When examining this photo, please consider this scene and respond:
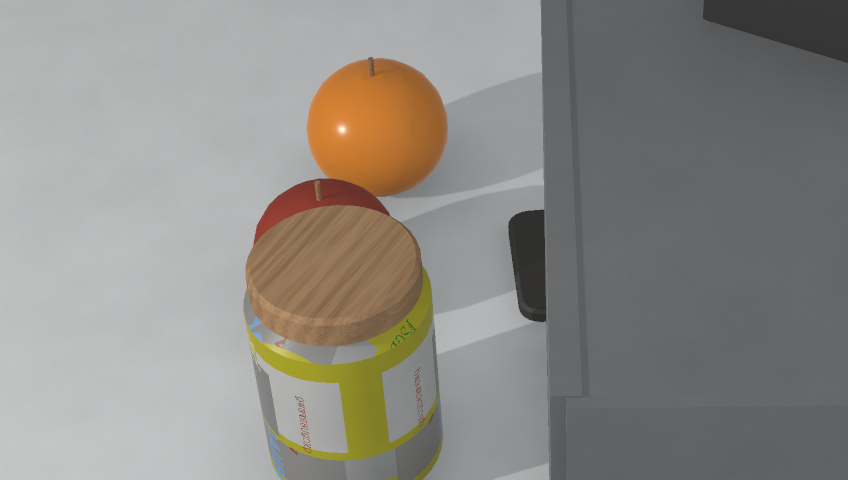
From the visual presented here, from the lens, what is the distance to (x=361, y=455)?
69.6 cm

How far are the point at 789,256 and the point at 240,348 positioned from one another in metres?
0.42

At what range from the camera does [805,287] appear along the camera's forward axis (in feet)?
1.37

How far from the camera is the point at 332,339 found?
0.66 metres

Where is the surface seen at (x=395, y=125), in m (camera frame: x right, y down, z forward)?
(-0.014, -0.056, 0.830)

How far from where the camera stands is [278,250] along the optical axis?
0.68m

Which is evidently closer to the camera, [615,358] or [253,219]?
[615,358]

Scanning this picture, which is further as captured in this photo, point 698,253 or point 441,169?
point 441,169

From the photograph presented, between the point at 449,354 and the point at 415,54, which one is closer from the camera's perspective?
the point at 449,354

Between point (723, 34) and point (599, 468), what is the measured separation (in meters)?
0.15

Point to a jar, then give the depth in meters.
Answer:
(344,347), 0.660 meters

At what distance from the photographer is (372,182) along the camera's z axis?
0.84 metres

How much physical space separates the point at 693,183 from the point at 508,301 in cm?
36.8

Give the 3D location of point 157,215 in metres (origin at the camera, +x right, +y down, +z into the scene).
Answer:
(-0.136, -0.013, 0.875)

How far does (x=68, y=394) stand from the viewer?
78.4 cm

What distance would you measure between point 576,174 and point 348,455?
27.2 cm

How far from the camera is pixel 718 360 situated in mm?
401

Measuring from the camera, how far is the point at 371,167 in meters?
0.84
